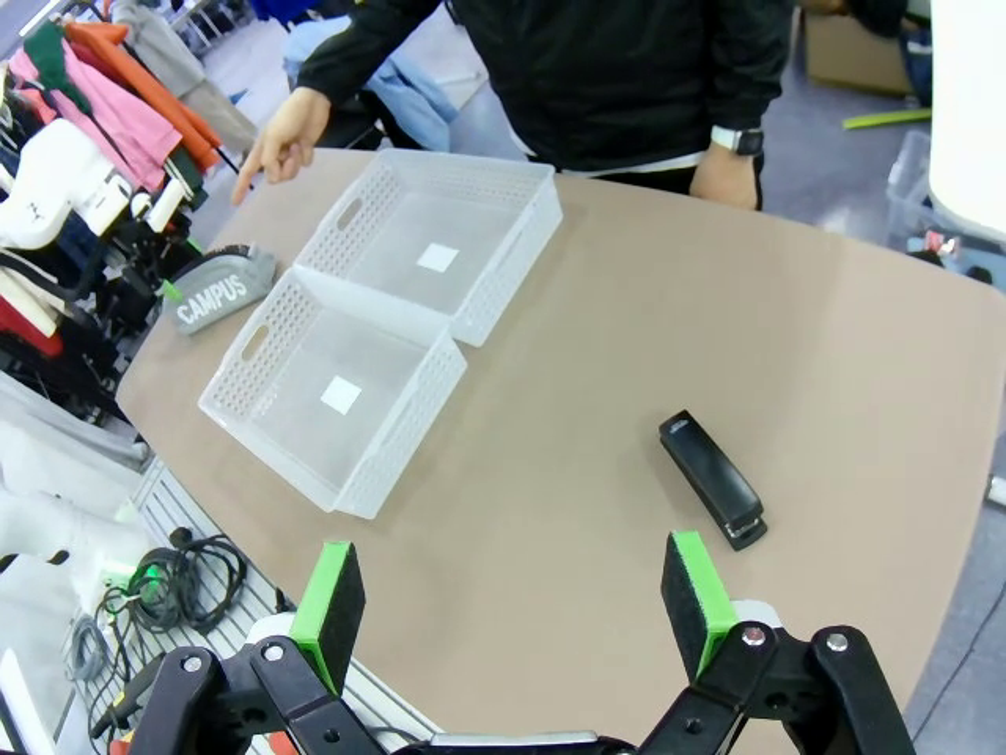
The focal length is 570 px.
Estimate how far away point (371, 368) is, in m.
0.65
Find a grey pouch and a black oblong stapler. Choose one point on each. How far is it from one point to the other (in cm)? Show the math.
Grey pouch: pixel (231, 276), depth ≈ 78.2 cm
Black oblong stapler: pixel (734, 507), depth ≈ 38.2 cm
Difference across the image ≈ 62.8 cm
Depth difference = 78.2 - 38.2 = 40.0 cm
Total distance = sqrt(difference across the image^2 + depth difference^2) = sqrt(62.8^2 + 40.0^2) = 74.5 cm
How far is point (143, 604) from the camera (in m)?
0.76
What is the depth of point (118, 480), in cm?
174.2
